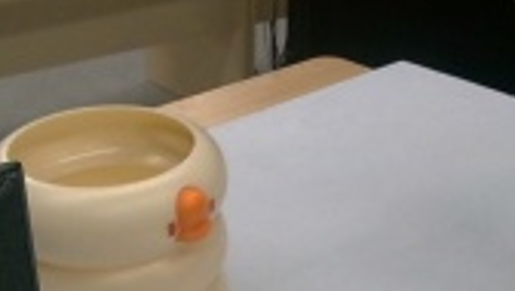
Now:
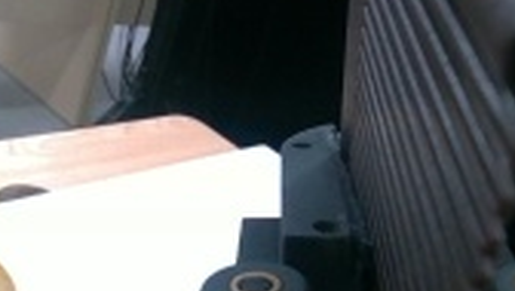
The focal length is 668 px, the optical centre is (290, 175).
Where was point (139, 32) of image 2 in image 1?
[279, 24]
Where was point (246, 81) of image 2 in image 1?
[387, 39]
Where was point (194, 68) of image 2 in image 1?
[336, 41]
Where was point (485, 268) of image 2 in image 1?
on the gripper
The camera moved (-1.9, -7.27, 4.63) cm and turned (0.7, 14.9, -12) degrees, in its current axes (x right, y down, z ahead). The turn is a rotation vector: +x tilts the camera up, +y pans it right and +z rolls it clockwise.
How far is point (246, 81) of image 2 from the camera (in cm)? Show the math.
In image 1: (387, 39)
Lens distortion: small
Without the rotation = (387, 39) rotated by (-0.7, -14.9, 12) degrees = (239, 53)
Shift in y = 53 - 81 = -28 px
Pixels from centre = 53 - 175 = -122 px
Depth = (focal length × move down - pixels from centre × move ahead) / shift = (668 × (-7.27) - (-122) × 4.63) / (-28) = (-4856.36 - (-564.86)) / (-28) = -4291.5 / (-28) = 153.3 cm
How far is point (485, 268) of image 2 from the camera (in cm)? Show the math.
In image 1: it moves with the camera, so can't triangulate
Depth by eye ≈ 5.6 cm
